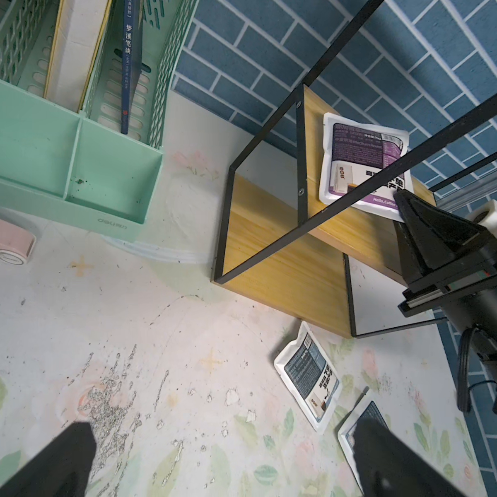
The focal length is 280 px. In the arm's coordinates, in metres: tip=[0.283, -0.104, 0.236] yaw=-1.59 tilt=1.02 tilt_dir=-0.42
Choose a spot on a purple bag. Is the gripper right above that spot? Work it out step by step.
Purple bag: at (360, 159)
Where the gripper would land: (97, 413)
Offset right in the picture ≈ 0.188 m
Offset up in the picture ≈ 0.229 m
Picture right, in the arm's axes = (cos(yaw), sin(yaw)) = (cos(-1.59), sin(-1.59)) = (-0.019, -1.000)
Picture up, in the arm's axes = (-sin(yaw), cos(yaw)) = (1.000, -0.019)
Move = offset right · picture right + offset up · picture up = 0.188 · (-0.019, -1.000) + 0.229 · (1.000, -0.019) = (0.225, -0.192) m
New position = tip + move = (0.283, -0.104) + (0.225, -0.192) = (0.508, -0.296) m
Length of the move = √(0.225² + (-0.192)²) = 0.296 m
Lined up (within 0.02 m)? 0.296 ≥ 0.02, so no
